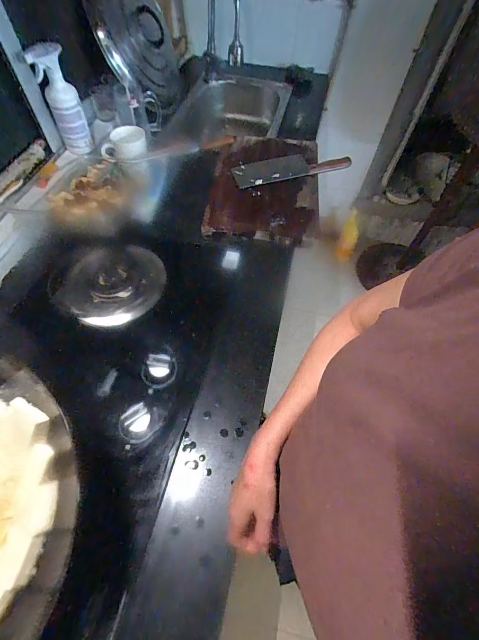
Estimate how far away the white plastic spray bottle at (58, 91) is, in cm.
74.5
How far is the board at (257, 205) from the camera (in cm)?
81.0
